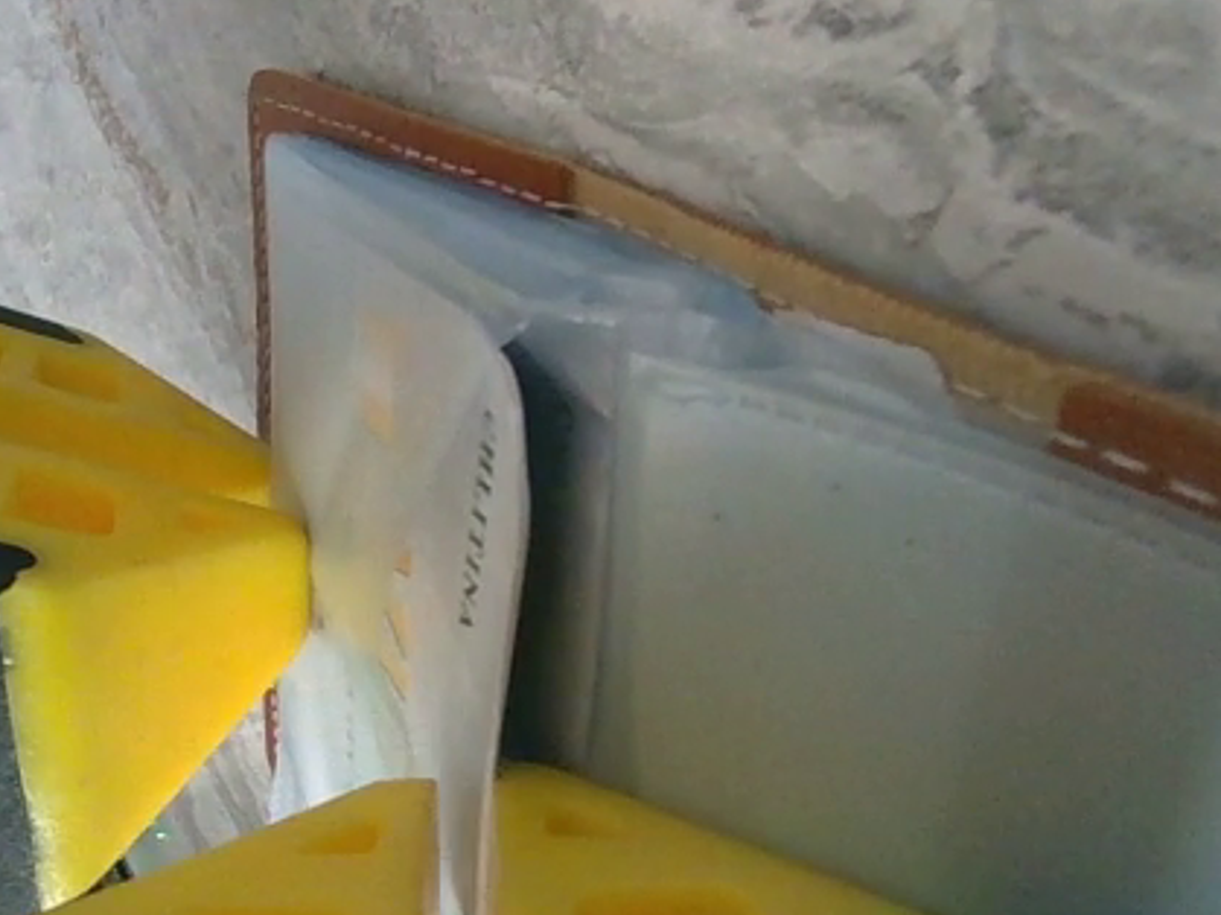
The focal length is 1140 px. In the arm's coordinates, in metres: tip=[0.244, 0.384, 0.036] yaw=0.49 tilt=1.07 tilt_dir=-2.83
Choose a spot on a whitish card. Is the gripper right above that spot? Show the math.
Whitish card: pixel (447, 543)
Spot straight below the gripper: (468, 821)
Error right in the picture ≈ -0.004 m
Error up in the picture ≈ 0.024 m
Picture right, in the arm's axes = (cos(yaw), sin(yaw)) = (cos(0.49), sin(0.49)) = (0.882, 0.471)
Picture up, in the arm's axes = (-sin(yaw), cos(yaw)) = (-0.471, 0.882)
Move = error right · picture right + error up · picture up = -0.004 · (0.882, 0.471) + 0.024 · (-0.471, 0.882) = (-0.015, 0.019) m
Target = tip + move = (0.244, 0.384) + (-0.015, 0.019) = (0.229, 0.403) m
Distance to move = √((-0.015)² + 0.019²) = 0.024 m
Lined up (within 0.02 m)? 0.024 ≥ 0.02, so no
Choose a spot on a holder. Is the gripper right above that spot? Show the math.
Holder: pixel (1140, 438)
Spot straight below the gripper: (468, 821)
Error right in the picture ≈ 0.040 m
Error up in the picture ≈ 0.042 m
Picture right, in the arm's axes = (cos(yaw), sin(yaw)) = (cos(0.49), sin(0.49)) = (0.882, 0.471)
Picture up, in the arm's axes = (-sin(yaw), cos(yaw)) = (-0.471, 0.882)
Move = error right · picture right + error up · picture up = 0.040 · (0.882, 0.471) + 0.042 · (-0.471, 0.882) = (0.015, 0.056) m
Target = tip + move = (0.244, 0.384) + (0.015, 0.056) = (0.259, 0.440) m
Distance to move = √(0.015² + 0.056²) = 0.058 m
Lined up (within 0.02 m)? 0.058 ≥ 0.02, so no
